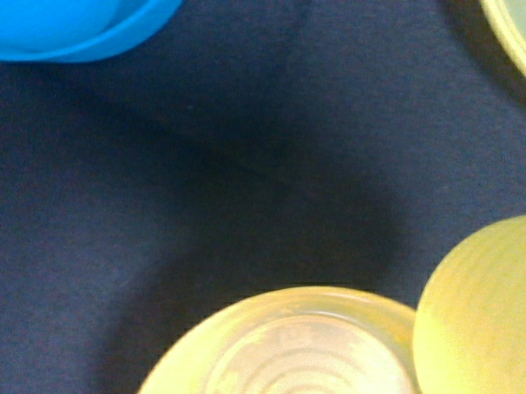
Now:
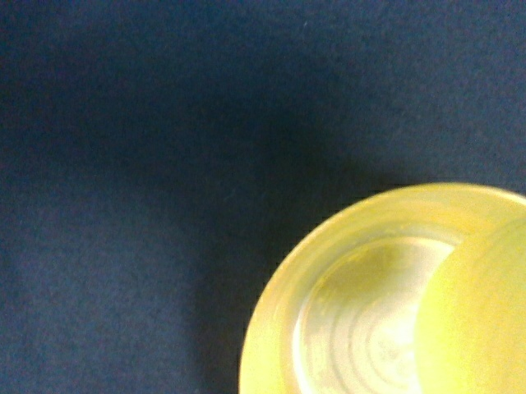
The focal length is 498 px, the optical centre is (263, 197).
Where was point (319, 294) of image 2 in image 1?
[219, 376]
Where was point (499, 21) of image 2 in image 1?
[383, 96]
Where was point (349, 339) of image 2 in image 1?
out of view
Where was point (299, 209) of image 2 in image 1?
[197, 292]
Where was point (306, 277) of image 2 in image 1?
[204, 362]
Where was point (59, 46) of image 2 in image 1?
out of view
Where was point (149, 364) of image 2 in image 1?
out of view
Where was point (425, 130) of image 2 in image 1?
[316, 206]
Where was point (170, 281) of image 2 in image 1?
[71, 371]
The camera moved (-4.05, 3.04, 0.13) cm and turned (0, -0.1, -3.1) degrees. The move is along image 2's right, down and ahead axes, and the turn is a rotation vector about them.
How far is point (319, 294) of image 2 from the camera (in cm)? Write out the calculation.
Match in image 1: (219, 376)
Lens distortion: small
Without the rotation = (219, 376) rotated by (0, 0.1, 3.1) degrees = (210, 373)
Parallax in x = 210 − 319 = -109 px
Pixels from centre = 210 − 263 = -53 px
Depth = (focal length × move right − pixels from centre × move ahead) / parallax = (498 × (-4.05) − (-53) × 0.13) / (-109) = (-2016.9 − (-6.89)) / (-109) = -2010.01 / (-109) = 18.4 cm
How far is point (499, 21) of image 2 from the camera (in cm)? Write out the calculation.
Match in image 1: (383, 96)
Lens distortion: small
Without the rotation = (383, 96) rotated by (0, 0.1, 3.1) degrees = (389, 103)
Parallax in x = 389 − 499 = -110 px
Pixels from centre = 389 − 263 = 126 px
Depth = (focal length × move right − pixels from centre × move ahead) / parallax = (498 × (-4.05) − 126 × 0.13) / (-110) = (-2016.9 − 16.38) / (-110) = -2033.28 / (-110) = 18.5 cm
